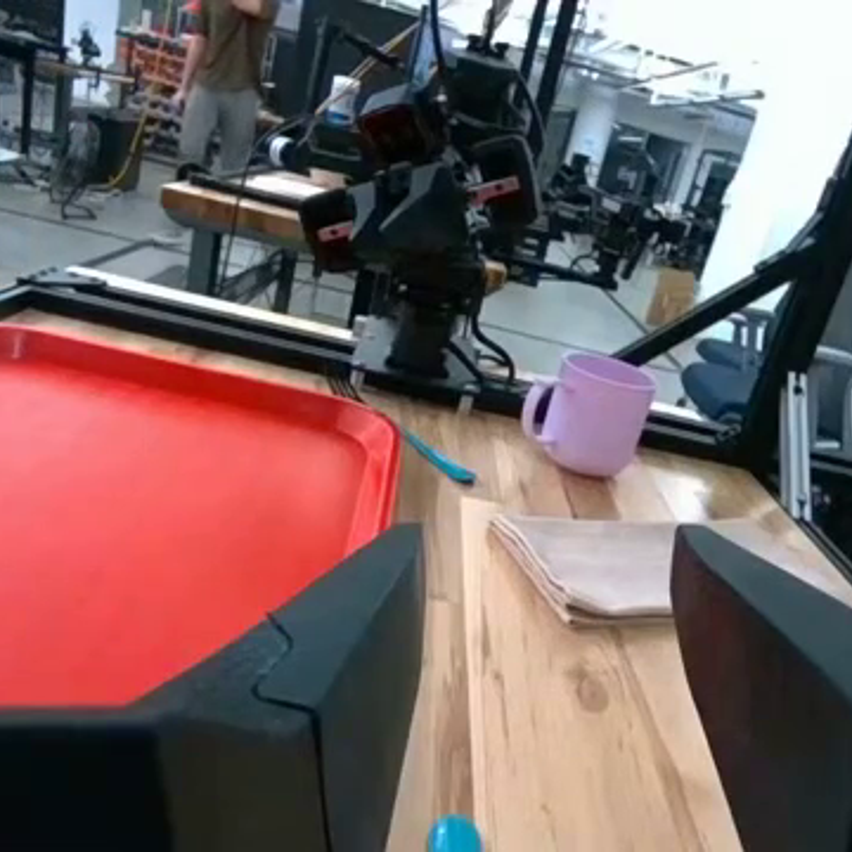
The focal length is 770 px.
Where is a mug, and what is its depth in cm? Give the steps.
Position in the image: (604, 389)
Edge pixels: (567, 466), (604, 356)
Apparent size = sqrt((604 - 567)^2 + (466 - 356)^2) = 116 px
Actual size: about 10.5 cm
Distance from the camera = focal length * actual size / apparent size = 770 * 10.5 / 116 = 69.7 cm
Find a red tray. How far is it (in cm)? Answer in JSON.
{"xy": [36, 505], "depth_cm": 42.0}
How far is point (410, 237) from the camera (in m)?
0.543
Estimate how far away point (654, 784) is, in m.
0.342
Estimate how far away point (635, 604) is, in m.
0.463
